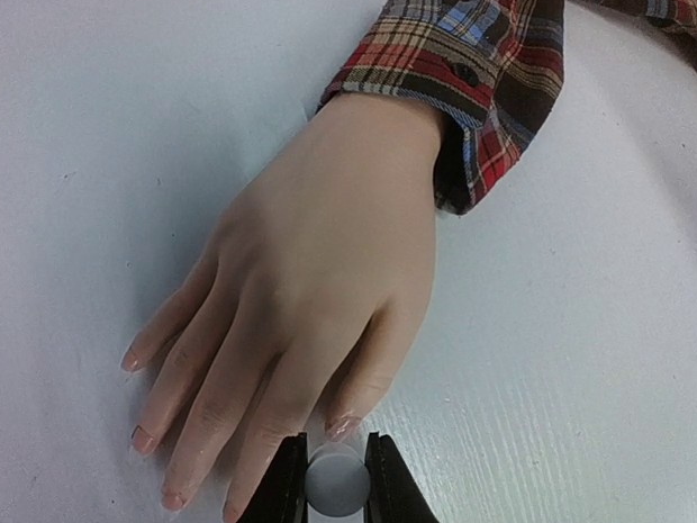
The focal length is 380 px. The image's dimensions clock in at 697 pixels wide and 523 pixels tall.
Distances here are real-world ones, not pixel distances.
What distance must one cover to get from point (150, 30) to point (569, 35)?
311mm

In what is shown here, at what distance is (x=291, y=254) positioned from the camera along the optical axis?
12.5cm

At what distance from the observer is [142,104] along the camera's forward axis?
0.580ft

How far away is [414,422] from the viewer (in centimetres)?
14.6

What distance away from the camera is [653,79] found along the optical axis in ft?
0.780

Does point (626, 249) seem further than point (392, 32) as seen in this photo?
Yes

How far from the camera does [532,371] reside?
0.157m

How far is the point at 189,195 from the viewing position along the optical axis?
0.164 m

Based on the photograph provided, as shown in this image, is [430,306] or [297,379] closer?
[297,379]

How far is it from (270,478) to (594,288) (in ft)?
0.591

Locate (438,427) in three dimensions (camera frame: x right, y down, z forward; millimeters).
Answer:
(38, 69, 147)

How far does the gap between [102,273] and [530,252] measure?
0.665ft

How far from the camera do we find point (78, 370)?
0.446 feet

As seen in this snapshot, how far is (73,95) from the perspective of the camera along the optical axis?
0.175 m

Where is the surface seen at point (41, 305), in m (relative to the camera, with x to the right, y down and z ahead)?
(-0.147, 0.022, 0.141)

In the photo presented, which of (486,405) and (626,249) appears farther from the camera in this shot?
(626,249)

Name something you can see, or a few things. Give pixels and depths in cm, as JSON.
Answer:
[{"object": "round white cap", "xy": [336, 485], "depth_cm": 7.0}, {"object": "thumb nail", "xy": [342, 425], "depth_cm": 13.4}, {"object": "red plaid sleeve", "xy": [486, 71], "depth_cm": 14.4}]

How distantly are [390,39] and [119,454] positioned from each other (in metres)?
0.213
